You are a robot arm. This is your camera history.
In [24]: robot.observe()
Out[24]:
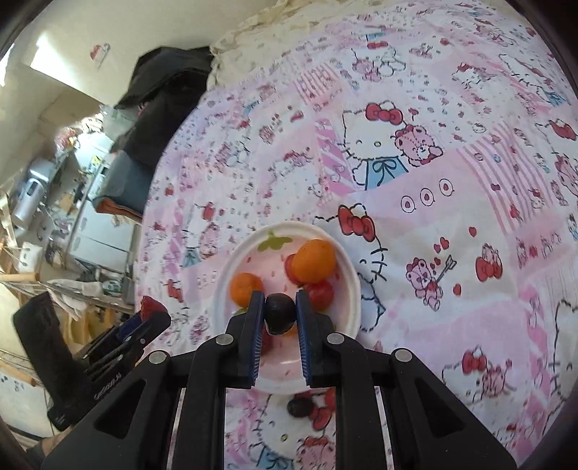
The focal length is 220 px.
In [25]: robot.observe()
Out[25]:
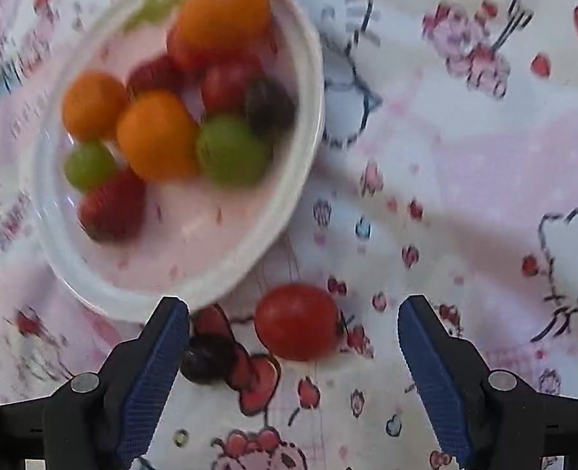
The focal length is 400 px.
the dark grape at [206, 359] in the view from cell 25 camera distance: 17.1 centimeters.
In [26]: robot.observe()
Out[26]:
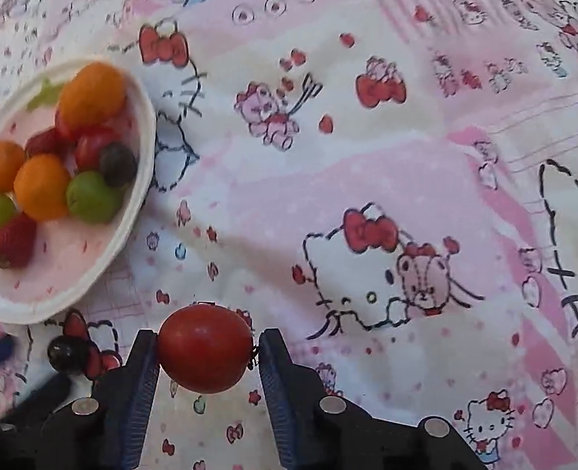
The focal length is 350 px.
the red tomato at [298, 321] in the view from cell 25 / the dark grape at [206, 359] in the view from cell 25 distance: 5.2 centimeters.
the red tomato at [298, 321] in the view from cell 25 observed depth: 14.8 centimeters.
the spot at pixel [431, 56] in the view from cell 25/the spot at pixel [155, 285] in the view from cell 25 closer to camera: The spot at pixel [431, 56] in the view from cell 25.
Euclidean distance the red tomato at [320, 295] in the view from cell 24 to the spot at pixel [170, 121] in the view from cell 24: 85.5 centimeters.
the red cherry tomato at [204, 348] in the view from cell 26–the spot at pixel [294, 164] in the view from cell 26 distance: 10.2 centimeters.
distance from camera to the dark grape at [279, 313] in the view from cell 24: 10.8 centimeters.
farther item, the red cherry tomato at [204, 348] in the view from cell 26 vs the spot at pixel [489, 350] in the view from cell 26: The spot at pixel [489, 350] in the view from cell 26.
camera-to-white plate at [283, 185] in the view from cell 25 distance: 15.9 centimeters.
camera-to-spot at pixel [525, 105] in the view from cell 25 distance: 12.7 centimeters.
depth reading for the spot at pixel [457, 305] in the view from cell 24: 14.0 centimeters.
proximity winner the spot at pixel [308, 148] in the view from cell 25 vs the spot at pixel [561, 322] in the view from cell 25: The spot at pixel [561, 322] in the view from cell 25.
